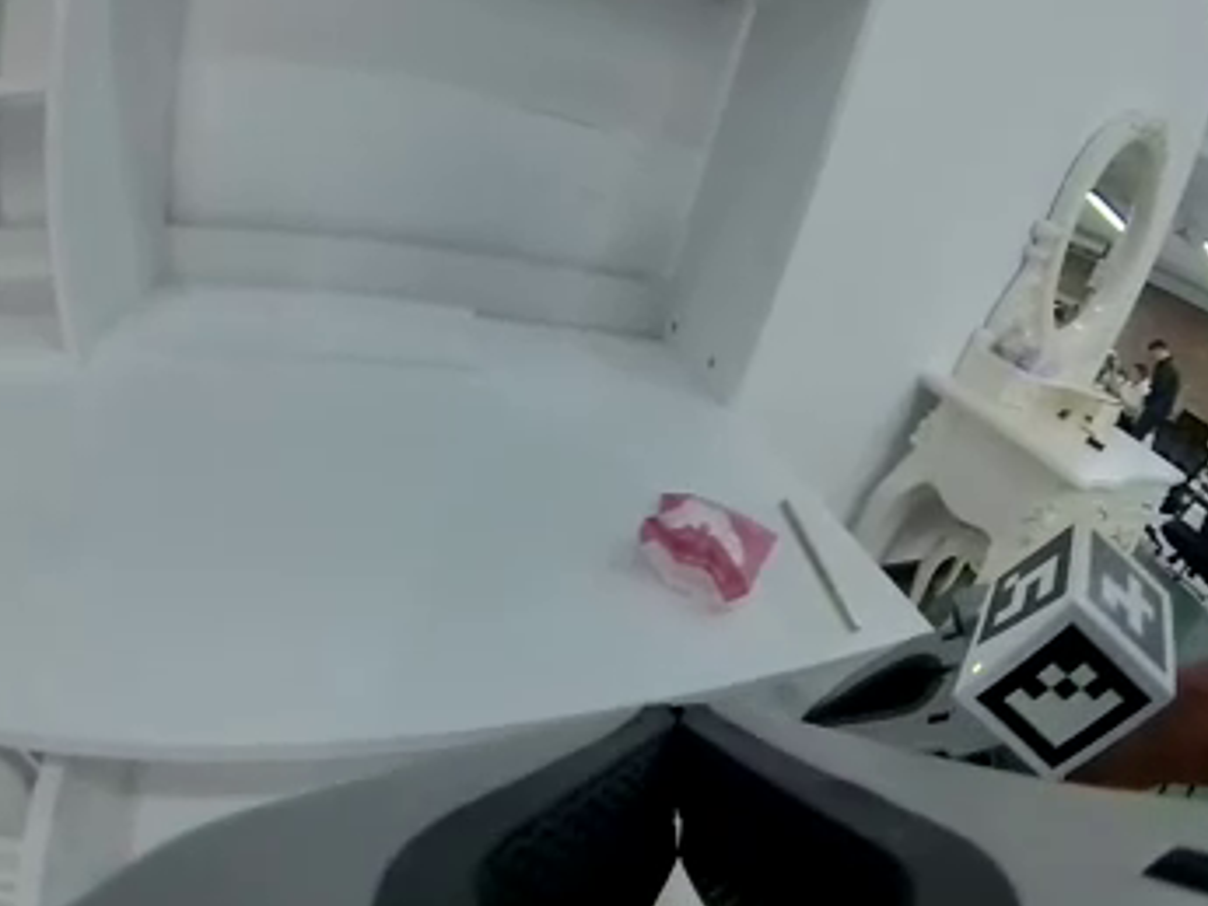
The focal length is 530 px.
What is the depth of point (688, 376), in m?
0.715
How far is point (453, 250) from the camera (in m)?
0.640
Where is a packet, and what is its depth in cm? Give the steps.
Position in the image: (705, 543)
Endpoints: (644, 518), (757, 575)
Size in the image = √((757 - 644)² + (575 - 518)²) = 127 px
Actual size ≈ 8.7 cm
Depth = focal length · actual size / size in the image = 530 · 8.7 / 127 = 36.3 cm
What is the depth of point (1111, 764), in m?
0.173
